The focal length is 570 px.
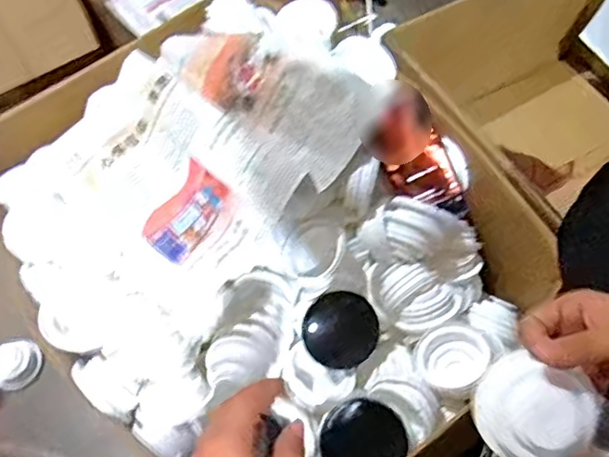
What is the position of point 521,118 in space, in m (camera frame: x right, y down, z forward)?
(0.514, -0.256, 1.358)

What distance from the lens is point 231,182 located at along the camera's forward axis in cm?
62.2

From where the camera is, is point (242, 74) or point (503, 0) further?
point (503, 0)

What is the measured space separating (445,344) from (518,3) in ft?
2.82

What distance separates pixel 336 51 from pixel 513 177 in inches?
11.36

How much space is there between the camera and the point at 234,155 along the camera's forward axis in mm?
622

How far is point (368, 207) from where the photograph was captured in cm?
67.8

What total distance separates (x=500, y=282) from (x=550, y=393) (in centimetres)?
39.6

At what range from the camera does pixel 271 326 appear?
0.64m

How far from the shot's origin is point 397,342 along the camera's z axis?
70.5 centimetres

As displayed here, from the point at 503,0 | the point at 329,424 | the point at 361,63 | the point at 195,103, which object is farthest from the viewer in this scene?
the point at 503,0

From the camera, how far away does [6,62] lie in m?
1.03

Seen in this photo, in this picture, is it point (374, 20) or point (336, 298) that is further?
point (374, 20)

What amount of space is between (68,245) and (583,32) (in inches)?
39.33

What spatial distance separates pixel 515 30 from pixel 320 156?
0.80 m

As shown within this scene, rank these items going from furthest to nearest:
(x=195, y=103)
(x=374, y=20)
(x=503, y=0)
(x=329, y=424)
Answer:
1. (x=374, y=20)
2. (x=503, y=0)
3. (x=195, y=103)
4. (x=329, y=424)

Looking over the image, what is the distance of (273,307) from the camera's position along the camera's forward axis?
2.124ft

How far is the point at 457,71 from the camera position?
4.514 feet

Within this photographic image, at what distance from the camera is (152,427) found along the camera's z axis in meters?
0.59

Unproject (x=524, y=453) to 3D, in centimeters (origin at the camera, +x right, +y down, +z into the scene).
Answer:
(14.8, 15.2, 36.7)

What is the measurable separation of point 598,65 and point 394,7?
1.958 feet

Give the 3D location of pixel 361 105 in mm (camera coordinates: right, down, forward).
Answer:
(66, -137, 658)

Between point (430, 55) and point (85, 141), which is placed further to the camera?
point (430, 55)
